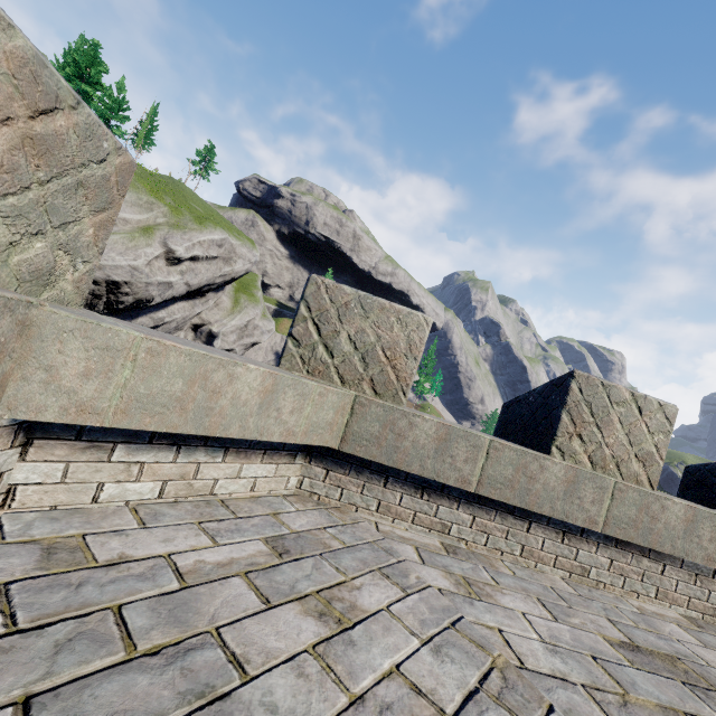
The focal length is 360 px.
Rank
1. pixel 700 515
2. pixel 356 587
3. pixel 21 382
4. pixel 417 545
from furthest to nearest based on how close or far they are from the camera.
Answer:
pixel 700 515, pixel 417 545, pixel 356 587, pixel 21 382

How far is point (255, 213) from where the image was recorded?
72.2m

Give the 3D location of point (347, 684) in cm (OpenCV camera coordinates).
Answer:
(-4, 132, 145)

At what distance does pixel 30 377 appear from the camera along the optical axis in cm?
155

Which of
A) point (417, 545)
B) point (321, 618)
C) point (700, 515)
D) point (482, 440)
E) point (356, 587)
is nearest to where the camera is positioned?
point (321, 618)

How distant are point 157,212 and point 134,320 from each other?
10294 millimetres

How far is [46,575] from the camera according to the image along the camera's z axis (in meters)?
1.47

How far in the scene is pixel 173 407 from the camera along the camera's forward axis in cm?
205

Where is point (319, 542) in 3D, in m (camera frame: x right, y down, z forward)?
(-0.27, 1.31, 2.55)

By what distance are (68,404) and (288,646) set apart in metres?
1.47

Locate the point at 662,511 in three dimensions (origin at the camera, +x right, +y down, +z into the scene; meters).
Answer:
(3.02, 1.52, 3.55)

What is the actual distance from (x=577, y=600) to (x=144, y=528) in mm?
3353

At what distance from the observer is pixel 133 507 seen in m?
2.21

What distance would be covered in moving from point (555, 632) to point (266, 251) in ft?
254

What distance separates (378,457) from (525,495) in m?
1.46

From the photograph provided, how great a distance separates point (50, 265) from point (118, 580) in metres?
1.58

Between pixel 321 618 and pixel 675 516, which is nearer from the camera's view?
pixel 321 618

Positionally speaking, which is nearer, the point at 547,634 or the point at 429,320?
the point at 547,634

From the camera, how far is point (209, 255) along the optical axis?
1426 inches

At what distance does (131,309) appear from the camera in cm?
3136

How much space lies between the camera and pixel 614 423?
390 cm

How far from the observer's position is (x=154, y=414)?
1.98m
